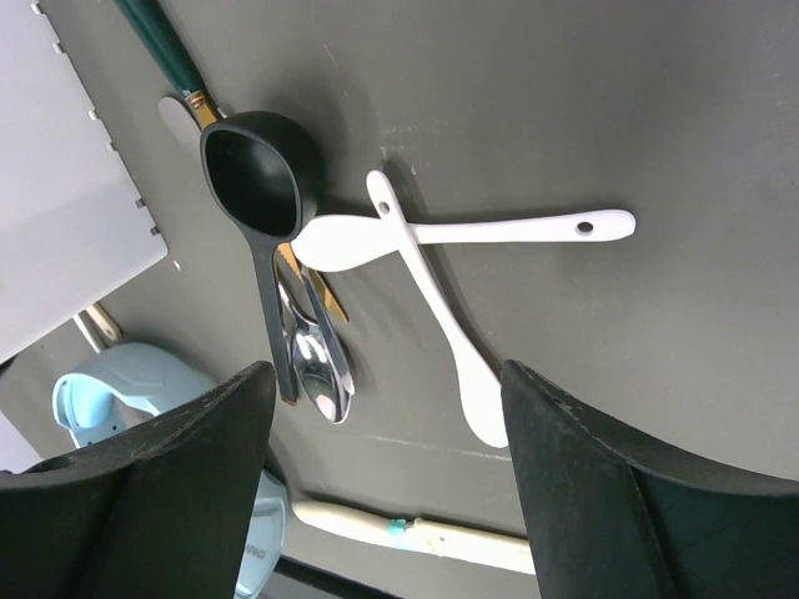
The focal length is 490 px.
[INFO] the white spoon at <478, 383> side relative to gripper (left/right): right
[INFO] L/R of the metal spoon at <312, 361> w.r.t. gripper: left
[INFO] distance from camera to the metal spoon at <312, 361> (mm): 244
[INFO] gripper approach offset of the white spoon at <478, 383> (mm): 27
